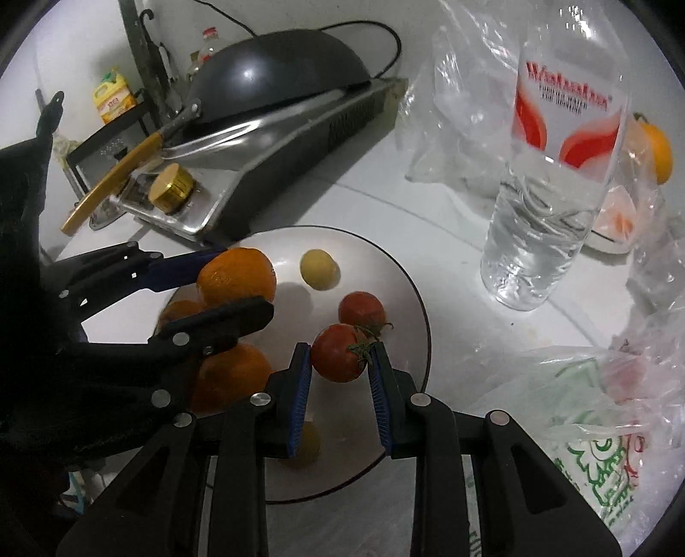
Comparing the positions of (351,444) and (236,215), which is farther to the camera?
(236,215)

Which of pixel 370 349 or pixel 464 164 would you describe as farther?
pixel 464 164

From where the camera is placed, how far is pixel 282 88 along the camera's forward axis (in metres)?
0.239

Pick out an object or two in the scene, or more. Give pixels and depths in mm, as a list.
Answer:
- orange (238,279): 123 mm
- red tomato (338,352): 109 mm

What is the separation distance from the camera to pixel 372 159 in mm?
308

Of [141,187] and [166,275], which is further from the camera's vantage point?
[141,187]

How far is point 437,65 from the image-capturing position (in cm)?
15.9

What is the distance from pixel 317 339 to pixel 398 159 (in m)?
0.270

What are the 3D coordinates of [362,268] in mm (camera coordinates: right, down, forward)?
(15, -7, 168)

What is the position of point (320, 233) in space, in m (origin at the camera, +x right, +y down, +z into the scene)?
(-0.013, -0.033, 0.184)

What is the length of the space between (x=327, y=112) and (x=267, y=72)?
0.101 meters

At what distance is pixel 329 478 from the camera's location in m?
0.091

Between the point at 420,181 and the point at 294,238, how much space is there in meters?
0.159

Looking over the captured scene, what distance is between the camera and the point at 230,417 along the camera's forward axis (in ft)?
0.216

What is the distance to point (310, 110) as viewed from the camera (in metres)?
0.234

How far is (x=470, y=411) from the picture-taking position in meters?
0.120

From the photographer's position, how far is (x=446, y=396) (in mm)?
131

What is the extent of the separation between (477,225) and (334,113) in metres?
0.180
